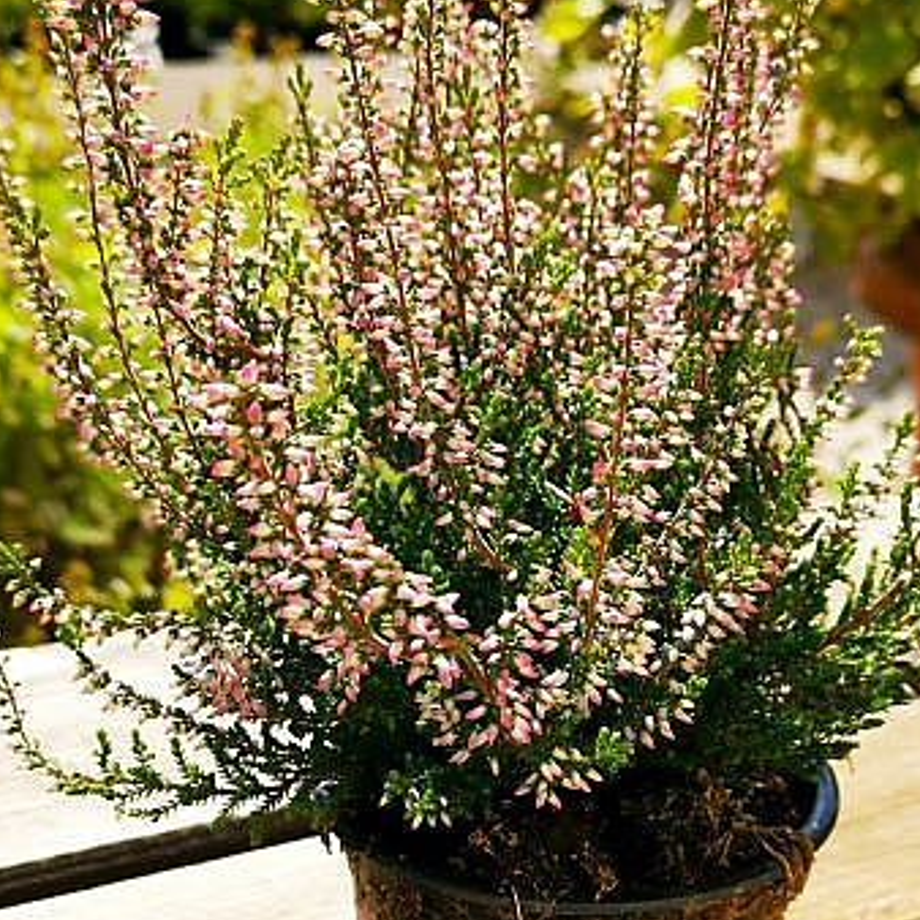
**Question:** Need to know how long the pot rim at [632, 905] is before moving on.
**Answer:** 4.4 inches.

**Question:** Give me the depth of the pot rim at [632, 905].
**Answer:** Around 25.6 inches.

